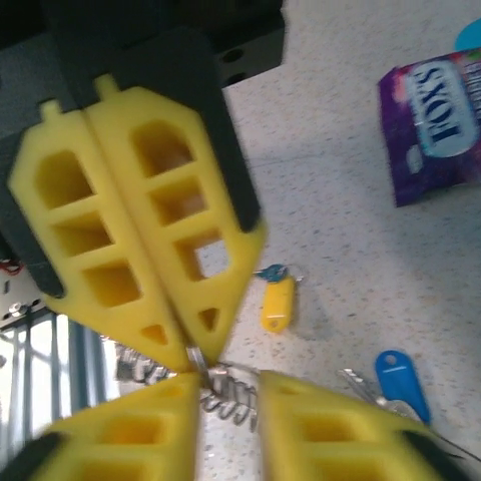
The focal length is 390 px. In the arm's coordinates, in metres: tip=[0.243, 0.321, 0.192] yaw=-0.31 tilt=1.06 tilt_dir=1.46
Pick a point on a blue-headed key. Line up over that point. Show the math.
Blue-headed key: at (396, 376)
Spot straight below the gripper: (327, 450)
Gap right in the picture: about 0.048 m
Gap up in the picture: about 0.038 m
Picture right, in the arm's axes = (cos(yaw), sin(yaw)) = (cos(-0.31), sin(-0.31)) = (0.952, -0.305)
Picture up, in the arm's axes = (-sin(yaw), cos(yaw)) = (0.305, 0.952)
Move = gap right * picture right + gap up * picture up = 0.048 * (0.952, -0.305) + 0.038 * (0.305, 0.952) = (0.057, 0.022) m
Goal = tip + move = (0.243, 0.321) + (0.057, 0.022) = (0.300, 0.343) m
Length of the move = sqrt(0.057^2 + 0.022^2) = 0.061 m
Lined up before the move (within 0.02 m)? 0.061 >= 0.02, so no
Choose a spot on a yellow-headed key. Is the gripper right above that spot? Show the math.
Yellow-headed key: at (278, 304)
Spot straight below the gripper: (327, 450)
Gap right in the picture: about -0.020 m
Gap up in the picture: about 0.095 m
Picture right, in the arm's axes = (cos(yaw), sin(yaw)) = (cos(-0.31), sin(-0.31)) = (0.952, -0.305)
Picture up, in the arm's axes = (-sin(yaw), cos(yaw)) = (0.305, 0.952)
Move = gap right * picture right + gap up * picture up = -0.020 * (0.952, -0.305) + 0.095 * (0.305, 0.952) = (0.010, 0.097) m
Goal = tip + move = (0.243, 0.321) + (0.010, 0.097) = (0.253, 0.418) m
Length of the move = sqrt(0.010^2 + 0.097^2) = 0.098 m
Lined up (within 0.02 m)? 0.098 >= 0.02, so no
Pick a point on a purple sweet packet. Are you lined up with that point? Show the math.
Purple sweet packet: at (461, 120)
Spot straight below the gripper: (327, 450)
Gap right in the picture: about 0.128 m
Gap up in the picture: about 0.203 m
Picture right, in the arm's axes = (cos(yaw), sin(yaw)) = (cos(-0.31), sin(-0.31)) = (0.952, -0.305)
Picture up, in the arm's axes = (-sin(yaw), cos(yaw)) = (0.305, 0.952)
Move = gap right * picture right + gap up * picture up = 0.128 * (0.952, -0.305) + 0.203 * (0.305, 0.952) = (0.184, 0.154) m
Goal = tip + move = (0.243, 0.321) + (0.184, 0.154) = (0.427, 0.475) m
Length of the move = sqrt(0.184^2 + 0.154^2) = 0.240 m
Lined up (within 0.02 m)? 0.240 >= 0.02, so no
